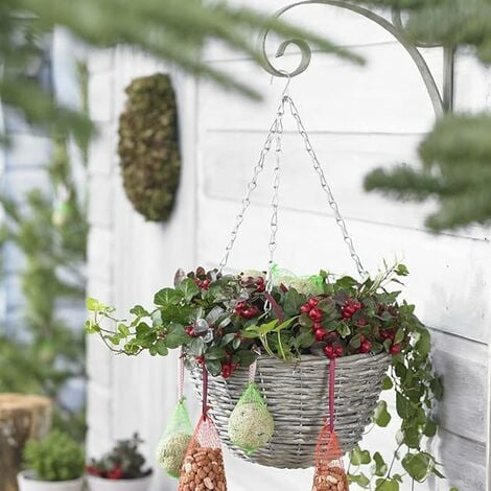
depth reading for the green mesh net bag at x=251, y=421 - 6.7 feet.
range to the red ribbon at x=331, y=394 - 6.8 feet.
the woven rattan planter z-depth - 6.8 feet.
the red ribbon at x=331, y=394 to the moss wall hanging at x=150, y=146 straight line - 4.7 feet.
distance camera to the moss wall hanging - 11.2 feet.
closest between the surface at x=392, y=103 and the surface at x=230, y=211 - The surface at x=392, y=103.
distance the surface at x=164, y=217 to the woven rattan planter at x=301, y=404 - 4.7 feet.
